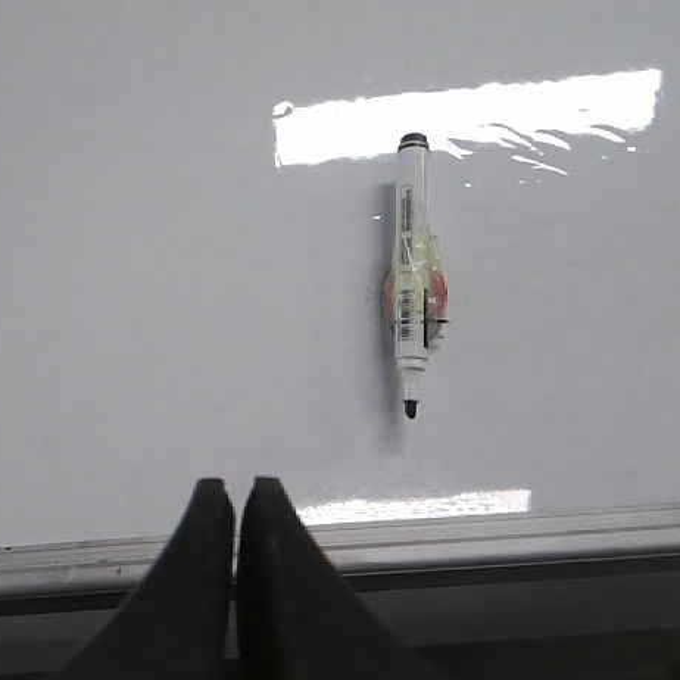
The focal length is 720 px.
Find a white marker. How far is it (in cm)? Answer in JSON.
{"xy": [418, 315], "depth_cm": 32.1}
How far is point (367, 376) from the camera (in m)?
0.334
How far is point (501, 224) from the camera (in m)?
0.357
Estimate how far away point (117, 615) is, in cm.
7.6
